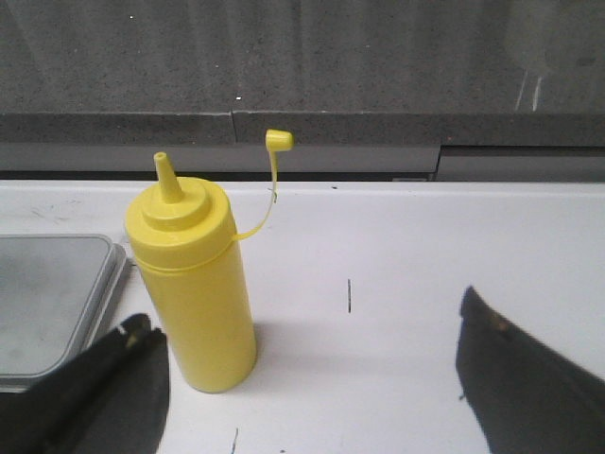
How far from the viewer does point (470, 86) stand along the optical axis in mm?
514

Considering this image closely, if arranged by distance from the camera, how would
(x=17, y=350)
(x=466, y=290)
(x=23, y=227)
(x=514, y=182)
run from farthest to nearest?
1. (x=514, y=182)
2. (x=23, y=227)
3. (x=466, y=290)
4. (x=17, y=350)

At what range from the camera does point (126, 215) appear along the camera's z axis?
26.7 cm

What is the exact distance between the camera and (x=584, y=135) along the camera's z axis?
477 mm

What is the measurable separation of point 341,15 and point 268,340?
509mm

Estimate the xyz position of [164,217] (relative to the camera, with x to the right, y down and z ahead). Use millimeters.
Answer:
(-72, 0, 250)

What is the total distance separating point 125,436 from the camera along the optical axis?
0.305ft

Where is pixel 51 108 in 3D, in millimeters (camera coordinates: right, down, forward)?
(-265, -115, 502)

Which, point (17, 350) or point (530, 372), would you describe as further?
point (17, 350)

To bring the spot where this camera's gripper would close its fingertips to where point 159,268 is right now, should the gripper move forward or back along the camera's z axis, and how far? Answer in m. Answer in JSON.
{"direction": "forward", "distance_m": 0.143}

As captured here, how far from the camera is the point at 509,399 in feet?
0.29

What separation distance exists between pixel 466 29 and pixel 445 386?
1.598 feet

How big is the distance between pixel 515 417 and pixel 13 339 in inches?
14.76

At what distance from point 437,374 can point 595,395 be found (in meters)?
0.31

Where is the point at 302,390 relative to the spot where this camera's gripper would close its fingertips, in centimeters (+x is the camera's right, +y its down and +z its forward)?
(0.0, 10.1, 24.0)

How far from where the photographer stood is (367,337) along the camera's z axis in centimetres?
39.0

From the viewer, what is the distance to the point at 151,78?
1.807 ft

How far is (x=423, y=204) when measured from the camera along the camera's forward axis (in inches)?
20.11

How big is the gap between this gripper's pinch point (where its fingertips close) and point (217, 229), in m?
0.15

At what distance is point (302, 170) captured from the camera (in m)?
0.55

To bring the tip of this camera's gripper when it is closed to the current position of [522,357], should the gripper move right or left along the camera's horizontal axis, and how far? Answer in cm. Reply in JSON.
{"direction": "right", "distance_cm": 3.7}

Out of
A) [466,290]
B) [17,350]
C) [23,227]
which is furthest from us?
[23,227]

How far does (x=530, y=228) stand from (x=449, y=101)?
154mm

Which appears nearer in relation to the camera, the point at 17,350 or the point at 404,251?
the point at 17,350

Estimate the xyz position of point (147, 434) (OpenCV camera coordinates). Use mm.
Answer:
(-34, 48, 104)

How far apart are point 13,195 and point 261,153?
0.955 ft

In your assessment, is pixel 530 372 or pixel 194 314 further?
pixel 194 314
